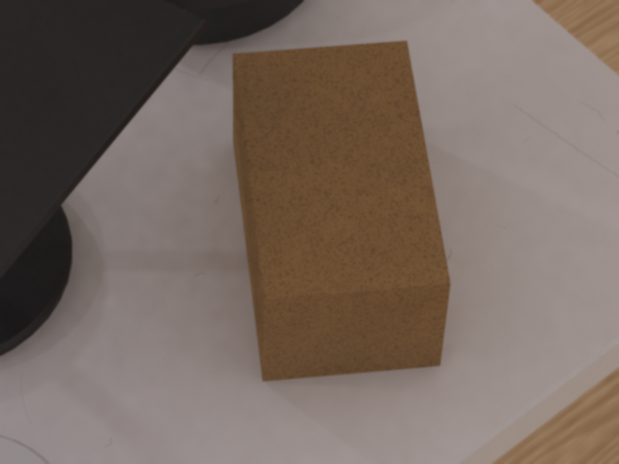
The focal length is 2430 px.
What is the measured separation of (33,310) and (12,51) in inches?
5.46

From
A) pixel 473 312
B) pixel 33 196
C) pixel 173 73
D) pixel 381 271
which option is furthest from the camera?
pixel 173 73

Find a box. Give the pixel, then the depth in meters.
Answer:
(338, 211), 1.075 meters

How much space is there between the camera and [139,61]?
40.68 inches

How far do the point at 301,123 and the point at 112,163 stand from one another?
11.7 centimetres

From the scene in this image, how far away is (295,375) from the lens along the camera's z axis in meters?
1.103

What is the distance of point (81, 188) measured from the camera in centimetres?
116.5

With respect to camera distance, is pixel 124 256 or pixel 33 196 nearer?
pixel 33 196

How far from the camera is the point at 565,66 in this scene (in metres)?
1.215

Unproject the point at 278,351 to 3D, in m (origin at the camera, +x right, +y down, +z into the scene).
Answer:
(-0.014, 0.053, 1.085)

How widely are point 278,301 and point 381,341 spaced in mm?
62

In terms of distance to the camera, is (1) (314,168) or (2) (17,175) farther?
(1) (314,168)

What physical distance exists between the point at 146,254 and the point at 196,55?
12.3cm

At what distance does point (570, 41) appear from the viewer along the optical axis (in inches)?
48.20

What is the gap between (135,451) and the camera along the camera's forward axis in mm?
1083

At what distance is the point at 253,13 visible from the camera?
120.3cm

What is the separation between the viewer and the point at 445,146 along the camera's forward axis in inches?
46.63

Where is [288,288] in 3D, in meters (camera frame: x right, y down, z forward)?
(-0.009, 0.025, 1.051)
